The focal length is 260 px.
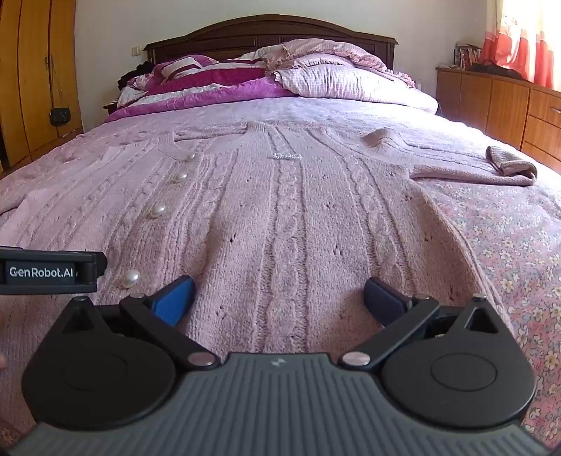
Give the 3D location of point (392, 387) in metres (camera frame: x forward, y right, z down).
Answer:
(0.047, 0.026, 0.038)

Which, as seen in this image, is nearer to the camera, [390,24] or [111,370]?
[111,370]

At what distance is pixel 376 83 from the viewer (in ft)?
3.971

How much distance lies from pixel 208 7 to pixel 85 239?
94.31 inches

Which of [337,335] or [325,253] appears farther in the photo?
[325,253]

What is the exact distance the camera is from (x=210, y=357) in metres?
0.060

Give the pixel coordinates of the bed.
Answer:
(508, 246)

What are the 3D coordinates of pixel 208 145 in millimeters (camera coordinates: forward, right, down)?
(382, -110, -113)

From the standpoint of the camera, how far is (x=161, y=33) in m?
1.734

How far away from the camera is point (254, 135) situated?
0.410 meters

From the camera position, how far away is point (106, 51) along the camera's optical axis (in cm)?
174.8

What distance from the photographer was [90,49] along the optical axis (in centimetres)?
170.3

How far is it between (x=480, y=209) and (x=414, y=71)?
243.1cm

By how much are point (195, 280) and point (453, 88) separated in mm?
2504

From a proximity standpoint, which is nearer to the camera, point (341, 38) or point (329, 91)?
point (329, 91)

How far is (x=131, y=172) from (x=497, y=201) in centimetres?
45.3

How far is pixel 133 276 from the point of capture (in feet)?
0.452

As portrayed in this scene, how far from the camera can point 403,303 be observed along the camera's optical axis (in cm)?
8.7
